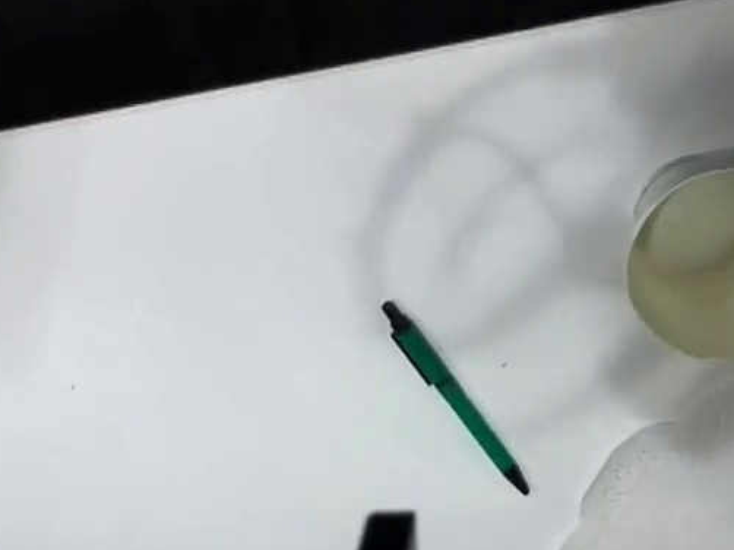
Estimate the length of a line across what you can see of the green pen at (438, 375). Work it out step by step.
True span ~ 14.1 cm
Edges: (382, 304), (528, 490)
Span in pixels = sqrt((528 - 382)**2 + (490 - 304)**2) = 236 px
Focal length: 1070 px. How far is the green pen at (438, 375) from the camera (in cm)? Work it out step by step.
Distance = focal length * true span / span in pixels = 1070 * 14.1 / 236 = 63.9 cm
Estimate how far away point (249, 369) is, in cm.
60.7
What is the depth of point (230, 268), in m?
0.582
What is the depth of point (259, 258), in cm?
57.9
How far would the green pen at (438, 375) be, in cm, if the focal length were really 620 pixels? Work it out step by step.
Distance = focal length * true span / span in pixels = 620 * 14.1 / 236 = 37.0 cm
